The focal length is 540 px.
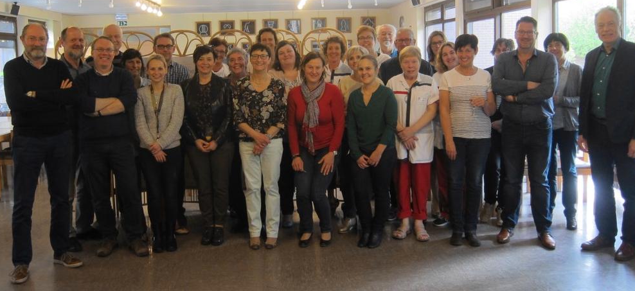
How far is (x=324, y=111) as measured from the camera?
146 inches

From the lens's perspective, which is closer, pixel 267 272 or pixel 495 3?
pixel 267 272

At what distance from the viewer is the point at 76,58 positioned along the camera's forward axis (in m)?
3.92

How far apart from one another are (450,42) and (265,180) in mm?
1857

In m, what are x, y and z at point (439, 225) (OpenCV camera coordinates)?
(0.99, 0.65, 4.41)

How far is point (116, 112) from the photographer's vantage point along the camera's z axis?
3487 millimetres

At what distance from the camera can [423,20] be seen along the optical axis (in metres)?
14.0

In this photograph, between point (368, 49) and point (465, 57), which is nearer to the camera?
point (465, 57)

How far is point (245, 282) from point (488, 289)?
1.42m

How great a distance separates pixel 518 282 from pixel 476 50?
1.59m

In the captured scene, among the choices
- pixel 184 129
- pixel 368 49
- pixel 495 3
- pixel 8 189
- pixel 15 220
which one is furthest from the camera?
pixel 495 3

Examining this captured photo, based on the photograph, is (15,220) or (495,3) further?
(495,3)

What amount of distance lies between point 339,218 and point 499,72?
71.2 inches

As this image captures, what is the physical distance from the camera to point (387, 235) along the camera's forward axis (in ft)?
13.7

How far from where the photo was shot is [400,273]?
338 centimetres

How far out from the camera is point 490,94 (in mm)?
3790

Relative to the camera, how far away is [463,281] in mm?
3229

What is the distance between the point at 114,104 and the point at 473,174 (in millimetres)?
2487

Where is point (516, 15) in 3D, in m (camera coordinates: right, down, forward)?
(3.50, -2.30, 9.54)

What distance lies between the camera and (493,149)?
4312 mm

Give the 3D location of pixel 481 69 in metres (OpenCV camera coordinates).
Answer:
(1.18, -0.55, 3.91)

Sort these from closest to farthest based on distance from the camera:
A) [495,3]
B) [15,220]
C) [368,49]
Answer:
[15,220]
[368,49]
[495,3]

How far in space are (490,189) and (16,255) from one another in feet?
11.4
